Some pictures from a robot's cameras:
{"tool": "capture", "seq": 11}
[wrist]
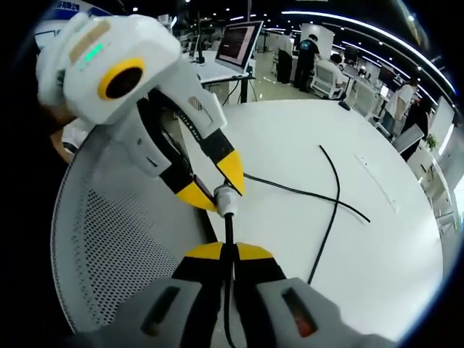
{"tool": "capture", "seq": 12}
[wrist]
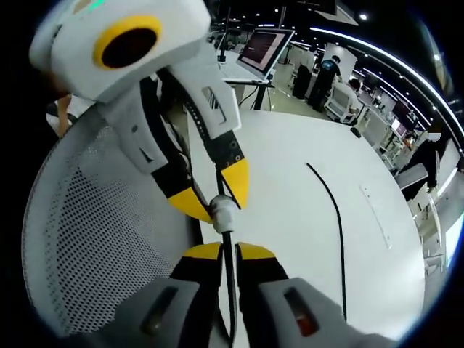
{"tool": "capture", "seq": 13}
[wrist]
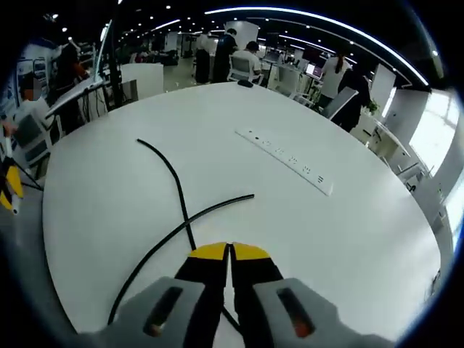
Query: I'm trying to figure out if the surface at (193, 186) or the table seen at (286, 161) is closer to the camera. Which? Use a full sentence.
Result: Looking at the surface at (193, 186) and the table seen at (286, 161), the camera sits closer to the surface at (193, 186).
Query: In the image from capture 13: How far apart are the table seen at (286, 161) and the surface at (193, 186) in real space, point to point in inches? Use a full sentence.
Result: The real-world distance between the table seen at (286, 161) and the surface at (193, 186) is approximately 8.8 inches.
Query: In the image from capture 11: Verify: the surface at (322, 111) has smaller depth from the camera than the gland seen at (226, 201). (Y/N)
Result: N
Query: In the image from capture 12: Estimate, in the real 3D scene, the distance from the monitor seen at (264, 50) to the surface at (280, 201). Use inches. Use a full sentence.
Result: The monitor seen at (264, 50) and the surface at (280, 201) sit about 23.0 inches from each other.
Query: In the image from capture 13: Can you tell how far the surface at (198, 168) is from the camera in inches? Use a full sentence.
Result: The surface at (198, 168) lies at roughly 11.5 inches from the camera.
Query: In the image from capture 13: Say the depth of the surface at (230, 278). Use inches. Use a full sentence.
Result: The estimated depth of the surface at (230, 278) from the camera is 6.5 inches.
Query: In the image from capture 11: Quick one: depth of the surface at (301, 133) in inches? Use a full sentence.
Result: From the lens, the surface at (301, 133) is about 19.7 inches away.
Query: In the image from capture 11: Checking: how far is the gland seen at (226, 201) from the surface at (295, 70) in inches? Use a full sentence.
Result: Going straight from the gland seen at (226, 201) to the surface at (295, 70) covers 146.1 inches.
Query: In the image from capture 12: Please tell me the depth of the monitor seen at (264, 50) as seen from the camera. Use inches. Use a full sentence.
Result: The z-distance from the camera to the monitor seen at (264, 50) is 18.2 inches.
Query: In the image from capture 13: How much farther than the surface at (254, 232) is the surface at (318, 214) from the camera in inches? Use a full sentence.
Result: The camera's distance to the surface at (318, 214) is greater than its distance to the surface at (254, 232) by 1.5 inches.
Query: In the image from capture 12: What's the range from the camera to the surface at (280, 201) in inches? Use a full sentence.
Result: The surface at (280, 201) has a depth from the camera of 13.1 inches.
